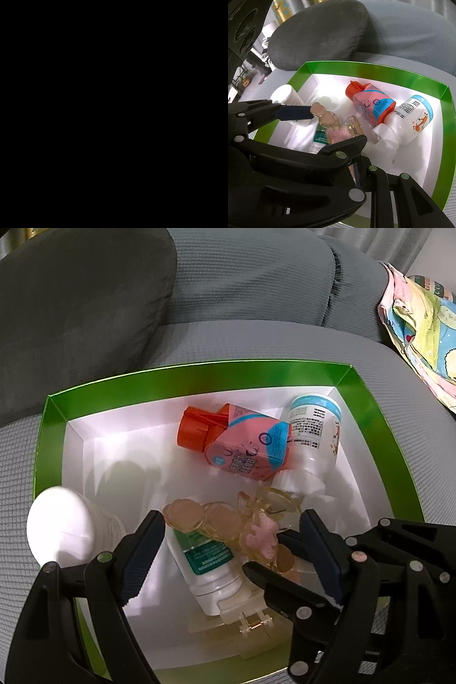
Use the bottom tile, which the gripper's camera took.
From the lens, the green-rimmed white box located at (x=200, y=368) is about 5.7in away.
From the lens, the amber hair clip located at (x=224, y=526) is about 4.1in away.
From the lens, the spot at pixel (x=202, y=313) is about 12.3in away.
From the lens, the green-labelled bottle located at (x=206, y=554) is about 4.8in away.
